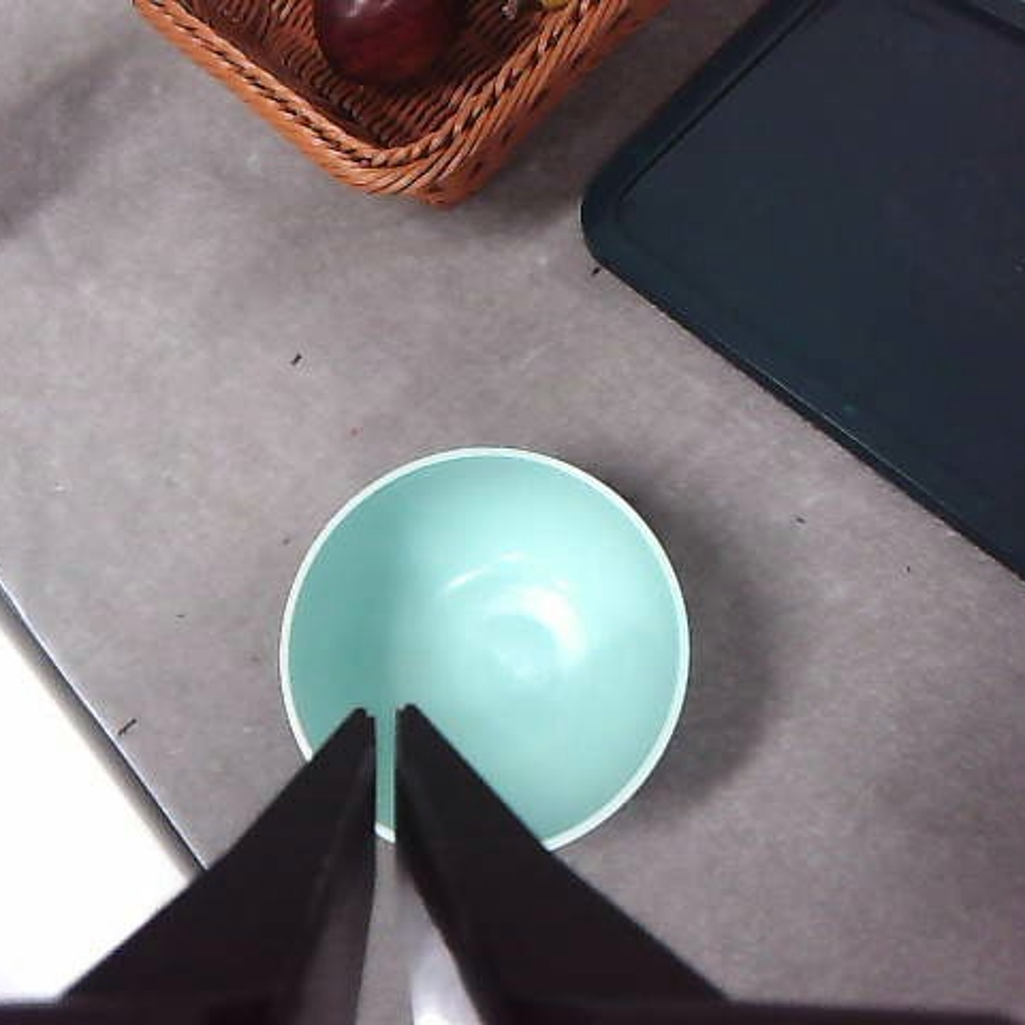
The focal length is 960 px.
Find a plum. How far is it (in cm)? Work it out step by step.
Position in the image: (385, 33)
Endpoints: (319, 43), (451, 43)
Span in pixels = 451 - 319 = 132 px
Actual span: about 5.2 cm
Distance = focal length * actual span / span in pixels = 960 * 5.2 / 132 = 37.8 cm
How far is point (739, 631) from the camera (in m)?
0.312
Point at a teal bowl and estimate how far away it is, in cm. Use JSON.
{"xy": [483, 639], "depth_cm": 33.5}
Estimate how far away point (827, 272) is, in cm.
33.4
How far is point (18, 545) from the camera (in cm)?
40.3
